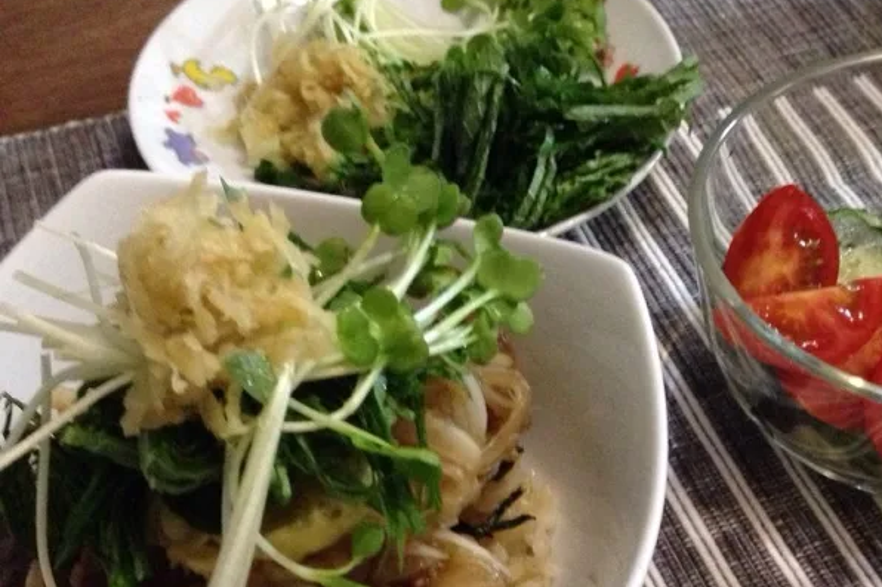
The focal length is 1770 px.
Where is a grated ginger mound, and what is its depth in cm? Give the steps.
Location: (210, 306)
Edges: (175, 422), (240, 200)
Apparent size = √((240 - 175)² + (422 - 200)²) = 231 px
Real size ≈ 5.2 cm
Depth = focal length × real size / apparent size = 1770 × 5.2 / 231 = 39.8 cm
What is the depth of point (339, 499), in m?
0.410
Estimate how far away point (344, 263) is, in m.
0.439
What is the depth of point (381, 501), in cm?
41.0
